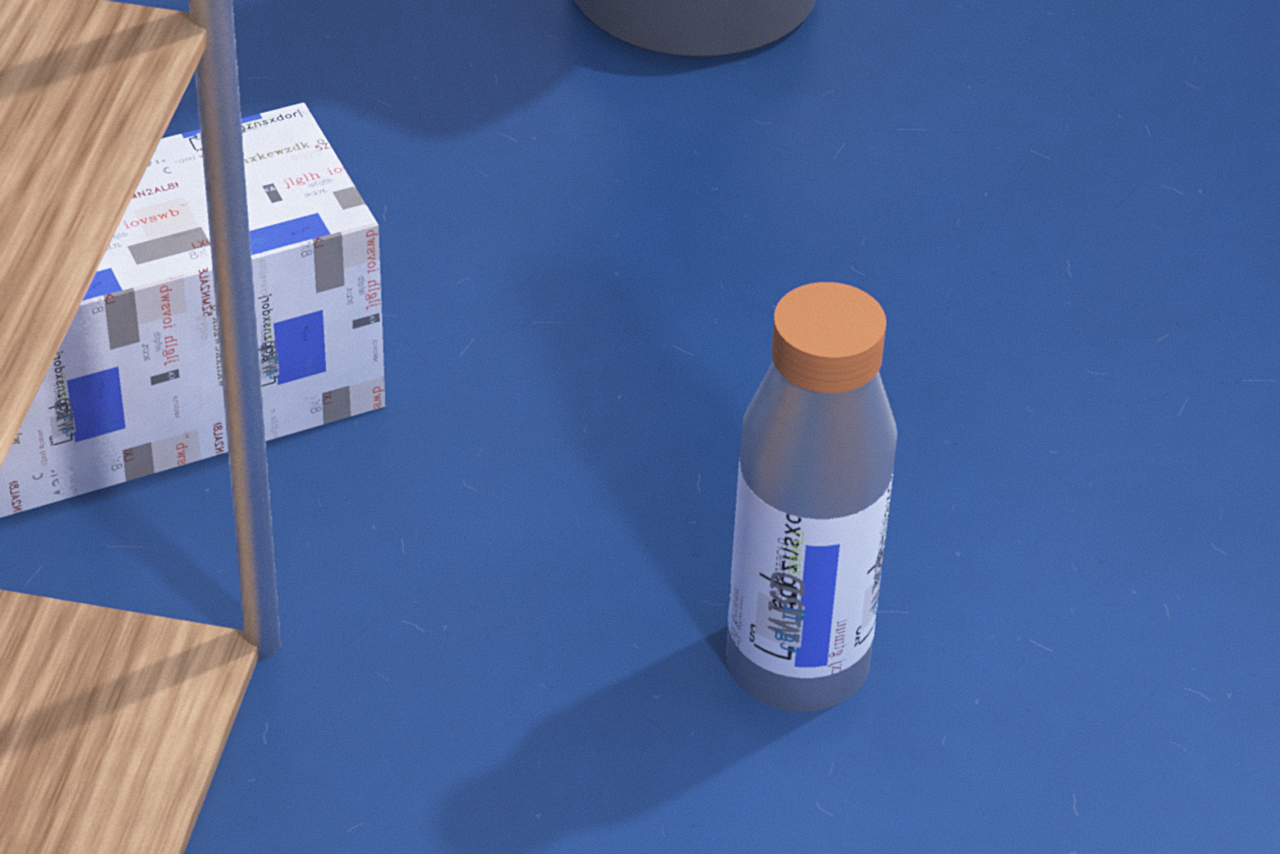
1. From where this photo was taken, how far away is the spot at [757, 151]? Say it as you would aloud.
one hundred eleven centimetres
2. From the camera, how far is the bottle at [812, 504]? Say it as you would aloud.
eighty-seven centimetres
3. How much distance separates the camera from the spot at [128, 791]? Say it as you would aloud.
eighty-nine centimetres
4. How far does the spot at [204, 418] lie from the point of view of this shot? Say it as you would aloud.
ninety-eight centimetres
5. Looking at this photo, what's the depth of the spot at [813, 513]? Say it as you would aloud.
eighty-seven centimetres
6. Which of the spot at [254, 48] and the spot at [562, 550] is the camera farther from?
the spot at [254, 48]
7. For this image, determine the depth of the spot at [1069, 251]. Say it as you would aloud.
one hundred eight centimetres
